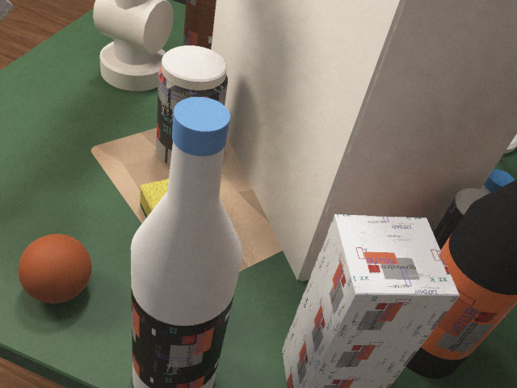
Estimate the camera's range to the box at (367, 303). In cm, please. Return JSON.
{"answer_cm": 34.3}

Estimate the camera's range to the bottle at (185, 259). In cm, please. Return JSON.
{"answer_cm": 32.1}

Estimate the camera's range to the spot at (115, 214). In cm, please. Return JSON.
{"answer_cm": 60.9}

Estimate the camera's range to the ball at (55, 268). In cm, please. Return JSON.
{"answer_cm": 47.6}

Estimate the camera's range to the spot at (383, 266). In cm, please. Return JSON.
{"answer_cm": 35.3}

